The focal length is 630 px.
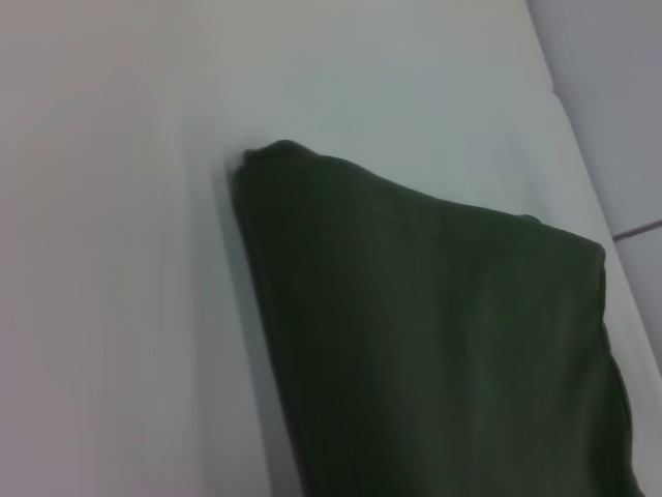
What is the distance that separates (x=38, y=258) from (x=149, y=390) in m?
0.04

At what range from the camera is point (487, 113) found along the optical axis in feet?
1.61

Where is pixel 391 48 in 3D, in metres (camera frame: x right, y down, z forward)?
(0.040, -0.122, 0.378)

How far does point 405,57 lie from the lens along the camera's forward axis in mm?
392

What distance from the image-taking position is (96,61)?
0.624 feet

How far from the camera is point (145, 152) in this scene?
19.2 centimetres

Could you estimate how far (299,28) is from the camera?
296 millimetres

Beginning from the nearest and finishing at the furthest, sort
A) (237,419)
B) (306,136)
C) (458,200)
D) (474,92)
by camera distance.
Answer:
(237,419), (306,136), (458,200), (474,92)

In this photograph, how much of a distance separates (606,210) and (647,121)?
4.02 inches

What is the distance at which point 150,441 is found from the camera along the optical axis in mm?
160

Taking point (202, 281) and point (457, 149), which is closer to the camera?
point (202, 281)

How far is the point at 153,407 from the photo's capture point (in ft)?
0.54

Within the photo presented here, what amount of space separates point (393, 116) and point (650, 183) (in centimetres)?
45.3

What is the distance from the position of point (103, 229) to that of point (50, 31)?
0.06 m

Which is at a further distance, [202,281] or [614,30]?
[614,30]

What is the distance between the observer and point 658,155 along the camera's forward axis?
0.67m

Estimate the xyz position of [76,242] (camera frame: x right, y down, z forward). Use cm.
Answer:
(-6.4, -0.2, 16.3)

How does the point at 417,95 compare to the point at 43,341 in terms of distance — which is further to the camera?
the point at 417,95

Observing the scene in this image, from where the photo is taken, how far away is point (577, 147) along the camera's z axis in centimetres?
70.8

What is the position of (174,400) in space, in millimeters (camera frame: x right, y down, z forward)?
(-40, 40, 170)

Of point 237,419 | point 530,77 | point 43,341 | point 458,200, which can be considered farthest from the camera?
point 530,77

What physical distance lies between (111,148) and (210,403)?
7.8 cm

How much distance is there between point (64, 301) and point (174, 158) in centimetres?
6.4
